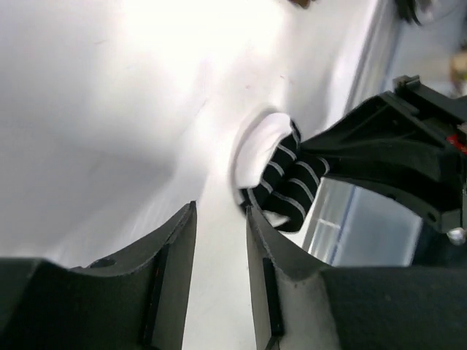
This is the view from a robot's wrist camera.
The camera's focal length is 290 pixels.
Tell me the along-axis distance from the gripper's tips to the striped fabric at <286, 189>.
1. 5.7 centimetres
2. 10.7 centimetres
1
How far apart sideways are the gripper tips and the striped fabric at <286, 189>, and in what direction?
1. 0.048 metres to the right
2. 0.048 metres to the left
1
